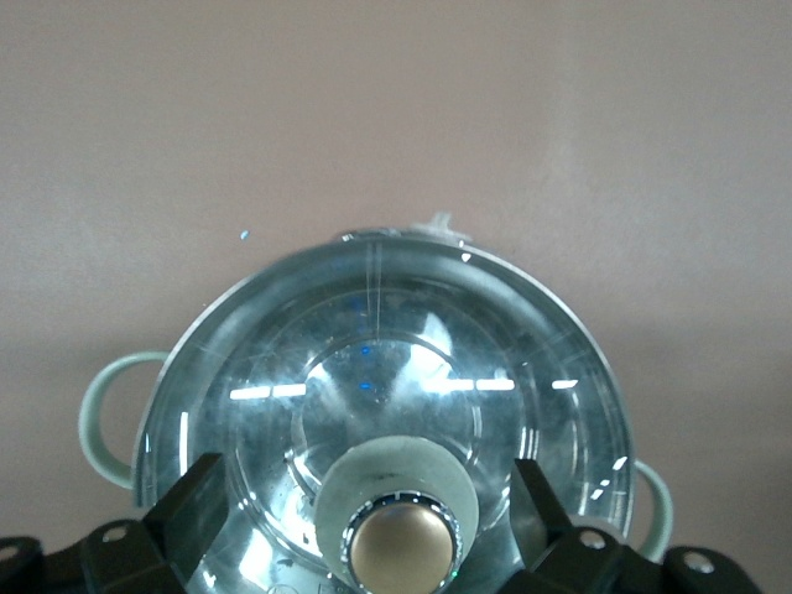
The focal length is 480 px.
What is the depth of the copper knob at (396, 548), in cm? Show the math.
Actual size: about 3.7 cm
Edge pixels: (350, 548), (453, 548)
Apparent size = 453 - 350 = 103 px
Distance from the camera = focal length * actual size / apparent size = 480 * 3.7 / 103 = 17.2 cm
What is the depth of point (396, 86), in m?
0.361
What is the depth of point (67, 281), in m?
0.345
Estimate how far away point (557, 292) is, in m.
0.373
